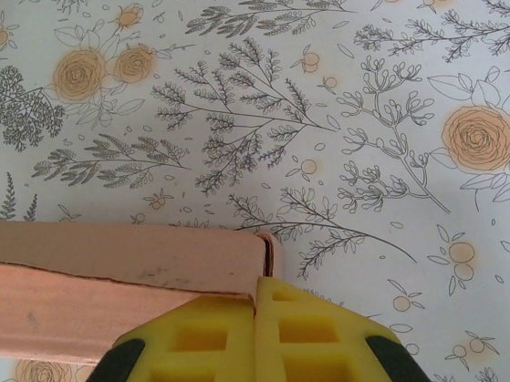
teleop check: sideways distance from claw to the box at pixel (49, 292)? (in centimetres)
=> Left: 5.2 centimetres.
What up/down adjustment of the end effector, in its own frame, centers it on the box at pixel (49, 292)? (in centimetres)
=> Up: 0.5 centimetres.
Can you tell how far the box at pixel (49, 292) is from the camera? (in centimetres)
=> 8.9 centimetres.
